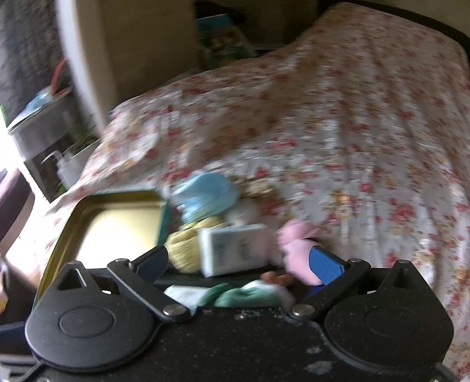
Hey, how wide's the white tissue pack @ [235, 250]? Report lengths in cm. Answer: ~4.9 centimetres
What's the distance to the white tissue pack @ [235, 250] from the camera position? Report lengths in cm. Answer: ~22.7 centimetres
